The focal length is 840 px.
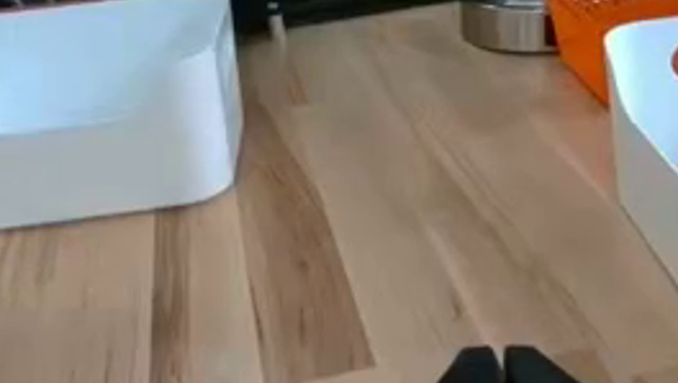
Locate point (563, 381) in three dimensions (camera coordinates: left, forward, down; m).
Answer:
(-0.025, 0.089, 0.021)

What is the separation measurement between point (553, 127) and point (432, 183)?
3.68 inches

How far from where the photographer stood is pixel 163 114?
42.9 cm

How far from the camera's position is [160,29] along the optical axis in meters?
0.54

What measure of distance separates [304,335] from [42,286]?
0.467 feet

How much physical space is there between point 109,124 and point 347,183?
0.13 meters

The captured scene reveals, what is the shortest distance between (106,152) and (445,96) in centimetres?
22.5

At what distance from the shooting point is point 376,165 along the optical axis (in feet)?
1.56

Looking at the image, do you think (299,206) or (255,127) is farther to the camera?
(255,127)

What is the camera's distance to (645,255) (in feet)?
1.19

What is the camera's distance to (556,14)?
1.818 feet

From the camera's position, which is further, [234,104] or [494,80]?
[494,80]

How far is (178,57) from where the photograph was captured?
0.55 metres

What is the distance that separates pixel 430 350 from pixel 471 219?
101 mm

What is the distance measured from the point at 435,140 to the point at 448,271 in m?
0.14

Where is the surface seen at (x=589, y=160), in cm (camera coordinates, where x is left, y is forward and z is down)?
(-13.8, 44.7, -1.7)

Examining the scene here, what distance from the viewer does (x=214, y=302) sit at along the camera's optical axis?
14.90 inches

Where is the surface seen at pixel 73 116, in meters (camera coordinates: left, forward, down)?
(0.171, 0.564, -0.048)

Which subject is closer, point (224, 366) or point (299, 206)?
point (224, 366)

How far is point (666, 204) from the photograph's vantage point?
1.076 ft

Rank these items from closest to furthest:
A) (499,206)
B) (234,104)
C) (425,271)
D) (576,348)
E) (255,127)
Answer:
(576,348) < (425,271) < (499,206) < (234,104) < (255,127)

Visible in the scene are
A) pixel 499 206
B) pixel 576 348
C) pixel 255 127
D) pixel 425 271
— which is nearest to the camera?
pixel 576 348

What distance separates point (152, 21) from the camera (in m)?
0.54
